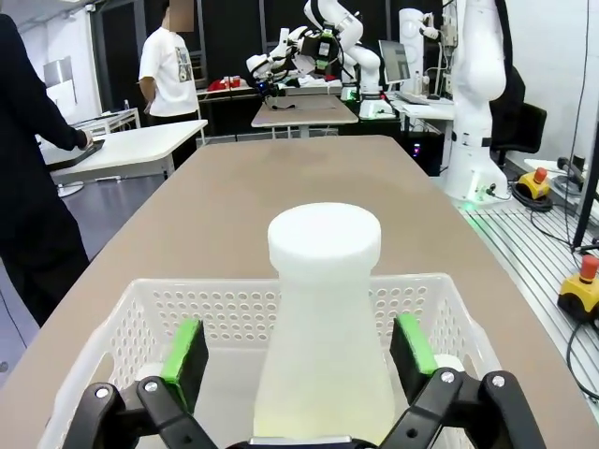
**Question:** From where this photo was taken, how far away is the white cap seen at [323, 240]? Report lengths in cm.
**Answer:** Somewhere near 14.5 centimetres.

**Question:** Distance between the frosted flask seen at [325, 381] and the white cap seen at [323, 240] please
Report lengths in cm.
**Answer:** Looks like 7.0 centimetres.

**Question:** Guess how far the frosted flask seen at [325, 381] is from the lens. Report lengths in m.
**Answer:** Roughly 0.154 metres.

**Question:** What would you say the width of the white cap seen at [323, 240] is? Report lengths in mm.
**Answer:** 49 millimetres or so.

